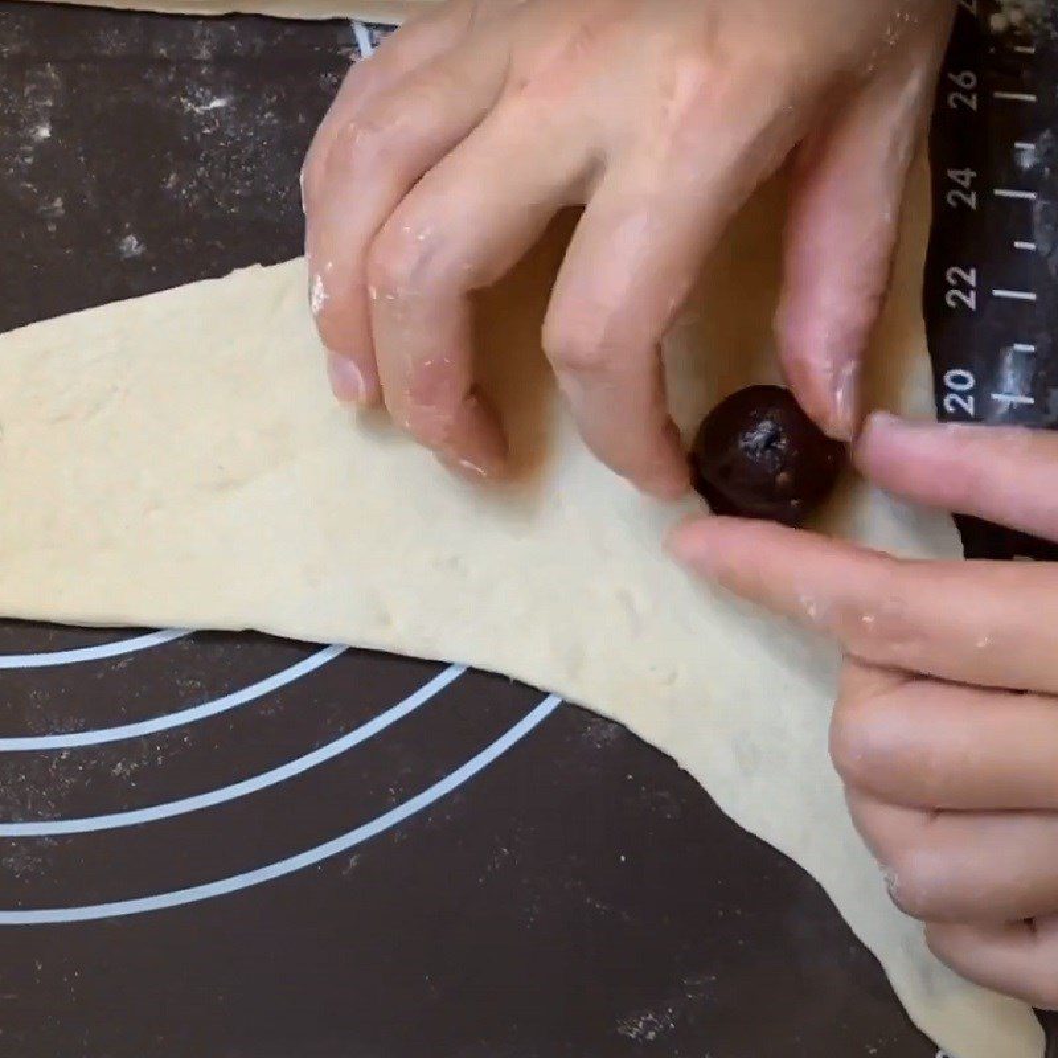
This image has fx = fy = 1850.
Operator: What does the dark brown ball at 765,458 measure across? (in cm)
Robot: 2.8 cm.
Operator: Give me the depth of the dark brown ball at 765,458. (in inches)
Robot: 13.8 in.
